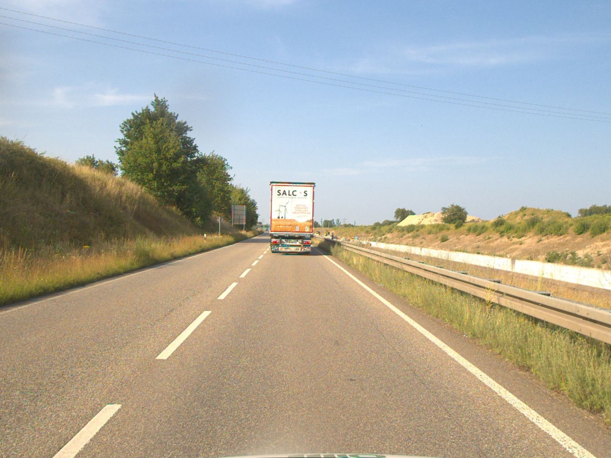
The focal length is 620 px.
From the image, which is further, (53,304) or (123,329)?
(53,304)

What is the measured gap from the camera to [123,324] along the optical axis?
993 centimetres

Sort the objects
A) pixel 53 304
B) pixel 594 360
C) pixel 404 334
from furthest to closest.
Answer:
pixel 53 304 > pixel 404 334 > pixel 594 360

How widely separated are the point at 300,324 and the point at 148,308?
3473mm

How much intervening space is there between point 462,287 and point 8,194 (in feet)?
74.0

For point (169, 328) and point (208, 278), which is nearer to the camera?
point (169, 328)

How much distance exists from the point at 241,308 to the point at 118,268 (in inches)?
382

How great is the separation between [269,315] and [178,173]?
51201 mm

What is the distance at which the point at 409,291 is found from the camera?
1376cm

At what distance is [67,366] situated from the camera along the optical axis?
6850mm

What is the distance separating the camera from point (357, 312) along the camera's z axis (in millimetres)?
11902

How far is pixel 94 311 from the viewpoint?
37.7 feet

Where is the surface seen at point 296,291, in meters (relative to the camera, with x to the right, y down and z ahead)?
(-0.23, 1.50, 15.50)

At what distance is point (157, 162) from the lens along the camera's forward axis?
59.1m

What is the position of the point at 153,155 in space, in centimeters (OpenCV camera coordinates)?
(-1469, -681, 5965)

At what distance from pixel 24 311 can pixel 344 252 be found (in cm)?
2179

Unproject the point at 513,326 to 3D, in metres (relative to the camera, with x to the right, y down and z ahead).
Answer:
(2.80, 1.25, 8.32)

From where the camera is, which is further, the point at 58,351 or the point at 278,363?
the point at 58,351

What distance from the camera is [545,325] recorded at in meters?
8.01

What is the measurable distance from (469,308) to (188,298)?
6.64 meters

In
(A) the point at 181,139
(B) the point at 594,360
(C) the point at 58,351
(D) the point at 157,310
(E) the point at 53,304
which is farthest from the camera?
(A) the point at 181,139

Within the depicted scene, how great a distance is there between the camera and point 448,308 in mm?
10524

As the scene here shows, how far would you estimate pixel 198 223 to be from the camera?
69061 millimetres
